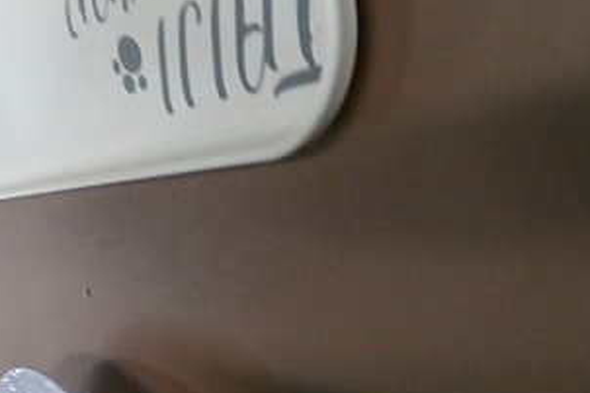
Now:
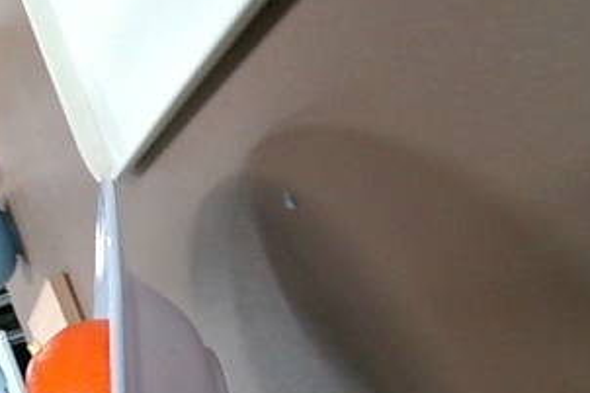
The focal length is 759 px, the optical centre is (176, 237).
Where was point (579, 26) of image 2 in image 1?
[256, 310]
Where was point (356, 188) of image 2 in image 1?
[132, 314]
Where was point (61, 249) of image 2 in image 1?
out of view
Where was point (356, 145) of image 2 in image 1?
[135, 291]
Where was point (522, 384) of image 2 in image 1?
out of view
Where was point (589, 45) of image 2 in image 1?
[259, 322]
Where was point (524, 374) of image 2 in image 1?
out of view
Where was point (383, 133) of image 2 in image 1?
[153, 295]
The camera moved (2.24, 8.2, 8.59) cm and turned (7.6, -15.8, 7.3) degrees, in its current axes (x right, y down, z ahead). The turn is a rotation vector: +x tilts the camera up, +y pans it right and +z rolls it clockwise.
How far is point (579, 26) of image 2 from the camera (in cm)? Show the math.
Match in image 1: (256, 310)
Lens distortion: small
Without the rotation = (256, 310) rotated by (-7.6, 15.8, -7.3) degrees = (501, 397)
Shift in y = 397 - 26 = 371 px
Pixels from centre = 397 - 237 = 160 px
Depth = (focal length * move down - pixels from centre * move ahead) / shift = (759 * 8.2 - 160 * 8.59) / 371 = (6223.8 - 1374.4) / 371 = 4849.4 / 371 = 13.1 cm
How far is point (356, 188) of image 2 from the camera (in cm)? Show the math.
Match in image 1: (132, 314)
Lens distortion: small
Without the rotation = (132, 314) rotated by (-7.6, 15.8, -7.3) degrees = (363, 413)
Shift in y = 413 - 188 = 225 px
Pixels from centre = 413 - 237 = 176 px
Depth = (focal length * move down - pixels from centre * move ahead) / shift = (759 * 8.2 - 176 * 8.59) / 225 = (6223.8 - 1511.84) / 225 = 4711.96 / 225 = 20.9 cm
